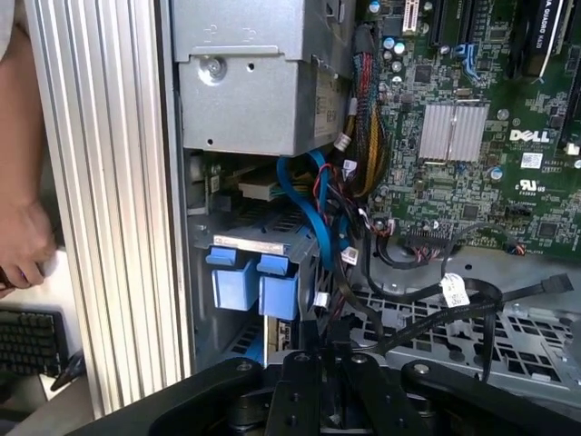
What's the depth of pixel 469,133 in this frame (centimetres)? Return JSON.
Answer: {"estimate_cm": 26.8}
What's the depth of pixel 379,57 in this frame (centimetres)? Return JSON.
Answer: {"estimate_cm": 27.7}
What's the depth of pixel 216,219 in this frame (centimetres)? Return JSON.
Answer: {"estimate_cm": 23.6}
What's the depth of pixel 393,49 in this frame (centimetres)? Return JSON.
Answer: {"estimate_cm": 27.1}
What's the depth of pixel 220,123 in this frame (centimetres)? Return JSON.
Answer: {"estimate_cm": 18.1}
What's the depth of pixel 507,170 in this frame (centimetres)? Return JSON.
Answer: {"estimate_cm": 27.6}
